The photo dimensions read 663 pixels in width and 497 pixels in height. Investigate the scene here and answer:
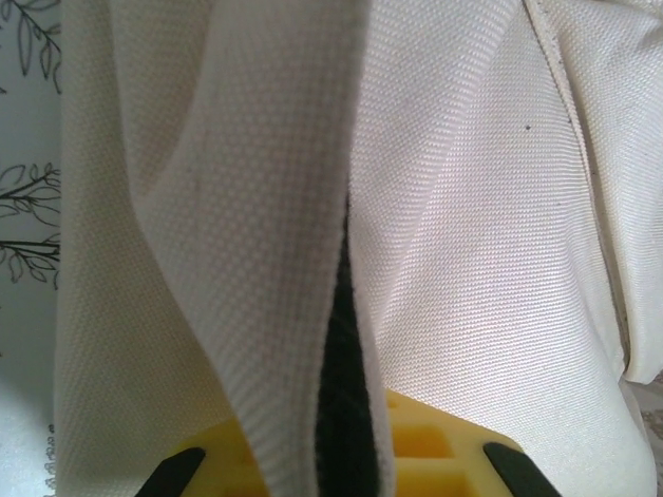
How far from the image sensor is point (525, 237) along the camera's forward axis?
0.369ft

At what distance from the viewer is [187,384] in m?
0.091

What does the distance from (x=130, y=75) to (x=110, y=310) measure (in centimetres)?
4.5

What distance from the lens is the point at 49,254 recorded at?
0.263 ft

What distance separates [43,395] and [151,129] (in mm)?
60

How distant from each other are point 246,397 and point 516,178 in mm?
91

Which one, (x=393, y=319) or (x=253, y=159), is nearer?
(x=253, y=159)

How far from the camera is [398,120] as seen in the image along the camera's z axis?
8.7 centimetres

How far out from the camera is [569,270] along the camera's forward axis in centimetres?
12.3

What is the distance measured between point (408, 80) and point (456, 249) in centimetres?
4.4

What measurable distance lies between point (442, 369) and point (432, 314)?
0.052 feet

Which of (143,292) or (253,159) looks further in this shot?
(143,292)

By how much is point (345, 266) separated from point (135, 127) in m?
0.047

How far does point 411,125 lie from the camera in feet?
0.287

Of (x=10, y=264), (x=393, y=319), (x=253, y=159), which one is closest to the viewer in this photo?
(x=253, y=159)

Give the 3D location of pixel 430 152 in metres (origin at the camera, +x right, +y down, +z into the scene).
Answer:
(0.022, -0.021, 0.090)

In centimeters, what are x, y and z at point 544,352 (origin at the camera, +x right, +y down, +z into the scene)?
(6.5, 3.2, 12.4)

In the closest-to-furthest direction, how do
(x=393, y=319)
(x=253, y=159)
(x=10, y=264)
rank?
(x=253, y=159)
(x=10, y=264)
(x=393, y=319)

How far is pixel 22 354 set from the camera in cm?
8.1

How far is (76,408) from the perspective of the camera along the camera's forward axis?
0.084 m

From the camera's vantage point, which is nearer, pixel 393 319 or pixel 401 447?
pixel 401 447

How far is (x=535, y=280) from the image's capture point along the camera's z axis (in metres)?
0.116

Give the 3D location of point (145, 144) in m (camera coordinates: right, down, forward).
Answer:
(-0.032, -0.018, 0.072)
